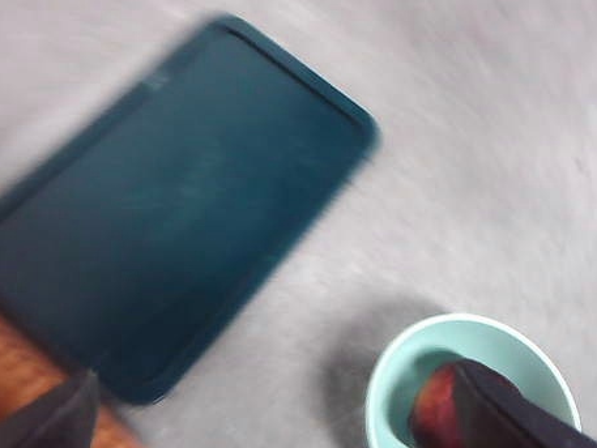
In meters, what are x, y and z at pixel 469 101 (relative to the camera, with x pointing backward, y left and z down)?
(-0.478, -0.135, -0.097)

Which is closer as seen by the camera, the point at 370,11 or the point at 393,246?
the point at 393,246

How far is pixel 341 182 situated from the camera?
0.424 metres

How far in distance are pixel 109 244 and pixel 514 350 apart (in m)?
0.256

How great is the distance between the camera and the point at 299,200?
0.413 m

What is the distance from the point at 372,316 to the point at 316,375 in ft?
0.182

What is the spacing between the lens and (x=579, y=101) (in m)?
0.497

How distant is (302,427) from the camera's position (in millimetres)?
357

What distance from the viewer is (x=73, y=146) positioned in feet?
1.313

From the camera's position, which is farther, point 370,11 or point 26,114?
point 370,11

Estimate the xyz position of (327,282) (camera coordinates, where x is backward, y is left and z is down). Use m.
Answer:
(-0.397, -0.019, 0.040)

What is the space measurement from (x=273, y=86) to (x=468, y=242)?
182 millimetres

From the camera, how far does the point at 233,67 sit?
1.466ft

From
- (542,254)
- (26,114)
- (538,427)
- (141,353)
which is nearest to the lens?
(538,427)

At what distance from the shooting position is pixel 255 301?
38.3 cm

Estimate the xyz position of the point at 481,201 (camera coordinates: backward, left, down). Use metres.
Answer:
(-0.443, -0.134, -0.016)

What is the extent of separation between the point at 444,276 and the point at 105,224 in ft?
0.761

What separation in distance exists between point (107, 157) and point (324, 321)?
18.4 cm

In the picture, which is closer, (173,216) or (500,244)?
(173,216)

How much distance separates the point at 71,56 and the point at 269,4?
0.160 m

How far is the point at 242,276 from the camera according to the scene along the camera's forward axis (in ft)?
1.258

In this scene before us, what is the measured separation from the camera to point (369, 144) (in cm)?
43.9

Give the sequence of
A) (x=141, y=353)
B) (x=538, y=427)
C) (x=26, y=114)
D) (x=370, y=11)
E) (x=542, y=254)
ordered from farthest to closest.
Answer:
(x=370, y=11), (x=542, y=254), (x=26, y=114), (x=141, y=353), (x=538, y=427)
